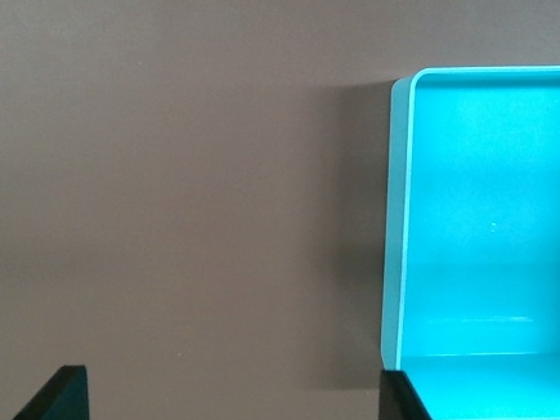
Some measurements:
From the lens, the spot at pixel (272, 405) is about 566 millimetres away.
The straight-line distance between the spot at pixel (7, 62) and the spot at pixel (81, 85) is 73 millimetres.
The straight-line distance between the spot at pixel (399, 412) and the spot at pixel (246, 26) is 406 millimetres.
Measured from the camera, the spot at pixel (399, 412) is 124 millimetres away.
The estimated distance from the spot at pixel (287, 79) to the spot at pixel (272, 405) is 357 millimetres.
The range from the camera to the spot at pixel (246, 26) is 460 millimetres.
